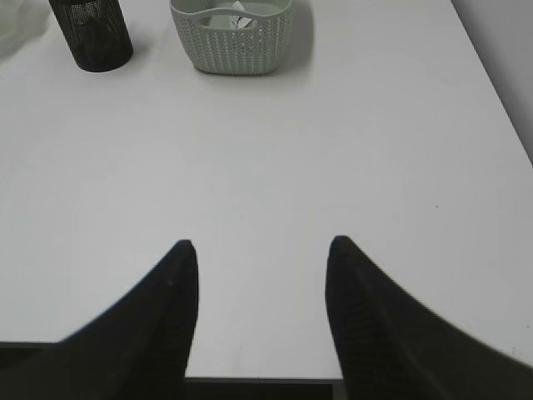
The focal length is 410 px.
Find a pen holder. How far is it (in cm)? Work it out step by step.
Position in the image: (92, 34)
Edge pixels: (66, 40), (124, 20)
Size in the image = sqrt((124 - 66)^2 + (40 - 20)^2) = 61 px
True size: about 7.5 cm
Distance = focal length * true size / size in the image = 410 * 7.5 / 61 = 50.4 cm
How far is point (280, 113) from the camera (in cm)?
48.2
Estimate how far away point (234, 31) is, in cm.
46.8
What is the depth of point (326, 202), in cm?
40.2
